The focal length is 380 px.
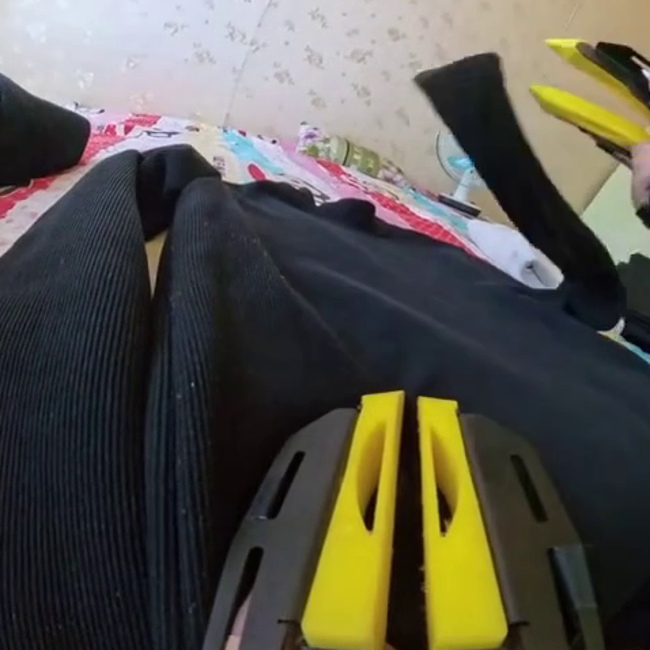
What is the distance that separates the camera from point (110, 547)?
73 mm

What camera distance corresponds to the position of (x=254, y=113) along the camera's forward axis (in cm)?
148.3

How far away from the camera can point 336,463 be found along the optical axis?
9.1 cm

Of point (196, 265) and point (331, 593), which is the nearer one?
point (331, 593)

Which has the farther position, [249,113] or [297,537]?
[249,113]

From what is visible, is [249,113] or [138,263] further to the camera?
[249,113]

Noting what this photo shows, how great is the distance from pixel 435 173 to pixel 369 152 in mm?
461

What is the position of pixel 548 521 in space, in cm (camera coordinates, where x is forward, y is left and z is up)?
(6.5, -4.8, -4.2)

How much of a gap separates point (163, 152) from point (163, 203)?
41 millimetres

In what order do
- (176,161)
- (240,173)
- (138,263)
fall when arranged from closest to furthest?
(138,263)
(176,161)
(240,173)

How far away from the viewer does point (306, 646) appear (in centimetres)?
5.3

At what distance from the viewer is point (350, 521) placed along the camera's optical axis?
75mm

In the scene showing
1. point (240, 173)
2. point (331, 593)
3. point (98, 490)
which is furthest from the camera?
point (240, 173)

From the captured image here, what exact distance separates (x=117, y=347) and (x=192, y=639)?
0.269 ft

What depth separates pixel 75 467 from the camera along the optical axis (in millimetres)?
82

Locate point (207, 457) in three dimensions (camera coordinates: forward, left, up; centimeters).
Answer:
(9.3, 3.1, -3.2)

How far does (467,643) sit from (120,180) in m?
0.26

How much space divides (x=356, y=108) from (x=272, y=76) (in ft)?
1.25

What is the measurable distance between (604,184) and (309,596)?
9.364ft

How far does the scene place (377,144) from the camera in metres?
1.68

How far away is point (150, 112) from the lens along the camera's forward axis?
1359mm

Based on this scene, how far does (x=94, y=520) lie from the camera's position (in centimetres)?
7.6

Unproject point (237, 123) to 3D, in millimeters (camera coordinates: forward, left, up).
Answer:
(1484, 381, 822)
